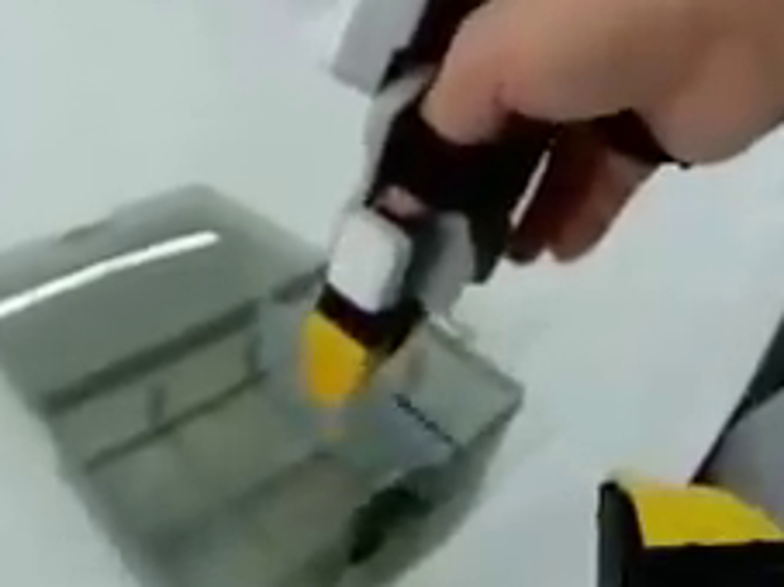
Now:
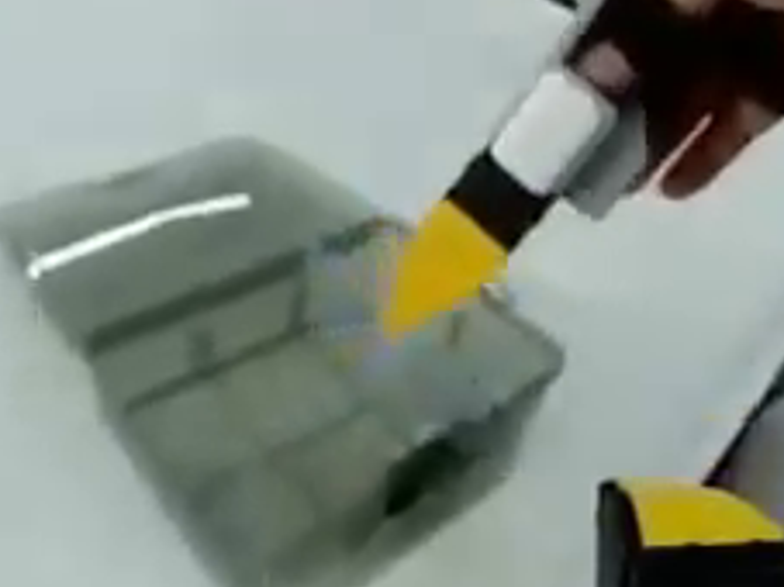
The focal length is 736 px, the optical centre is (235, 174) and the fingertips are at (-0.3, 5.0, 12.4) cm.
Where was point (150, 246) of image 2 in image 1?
[100, 296]
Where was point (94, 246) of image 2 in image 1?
[41, 296]
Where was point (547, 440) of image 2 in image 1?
[511, 476]
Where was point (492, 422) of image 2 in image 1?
[453, 465]
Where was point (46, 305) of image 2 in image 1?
[1, 363]
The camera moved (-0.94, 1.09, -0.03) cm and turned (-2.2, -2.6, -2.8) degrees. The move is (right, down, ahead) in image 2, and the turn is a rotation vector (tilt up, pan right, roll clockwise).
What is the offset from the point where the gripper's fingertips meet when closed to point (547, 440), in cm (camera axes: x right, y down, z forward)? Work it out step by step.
In image 1: (511, 476)
Lens distortion: too large to triangulate
Depth by eye ≈ 29.4 cm
Right of the camera ≈ 14.0 cm
Down from the camera ≈ 12.0 cm
From the fingertips = (right, down, depth) - fingertips = (14.0, 12.0, 29.4) - (-0.3, 5.0, 12.4) = (14.3, 7.0, 17.0) cm
Would the fingertips close on that exact spot? no
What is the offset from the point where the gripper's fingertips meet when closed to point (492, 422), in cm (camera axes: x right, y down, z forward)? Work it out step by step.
In image 1: (453, 465)
Lens distortion: too large to triangulate
Depth by eye ≈ 25.8 cm
Right of the camera ≈ 9.8 cm
Down from the camera ≈ 9.5 cm
From the fingertips = (right, down, depth) - fingertips = (9.8, 9.5, 25.8) - (-0.3, 5.0, 12.4) = (10.1, 4.5, 13.4) cm
Would the fingertips close on that exact spot? no
